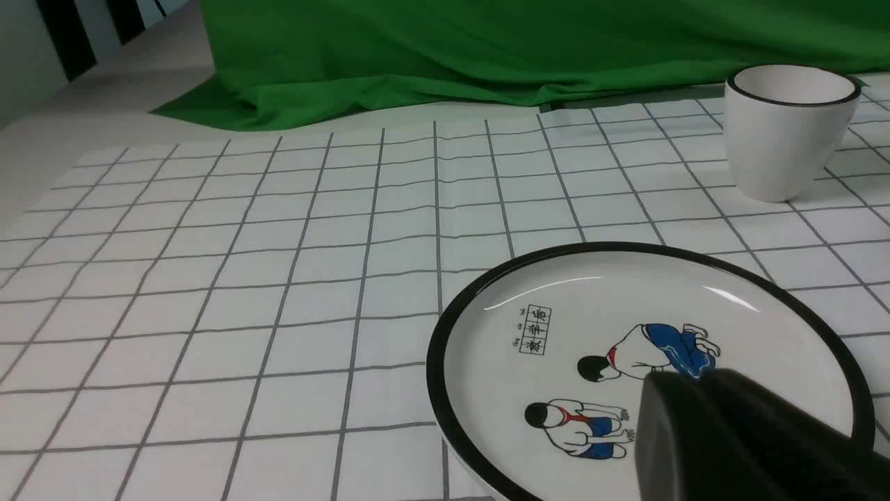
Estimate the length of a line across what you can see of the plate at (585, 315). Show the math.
True span ≈ 18.6 cm
Opposite edges: (433, 408), (824, 323)
Span in pixels = sqrt((824 - 433)^2 + (408 - 323)^2) = 400 px
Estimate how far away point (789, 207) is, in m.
0.419
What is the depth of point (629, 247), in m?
0.355
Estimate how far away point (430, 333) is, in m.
0.340
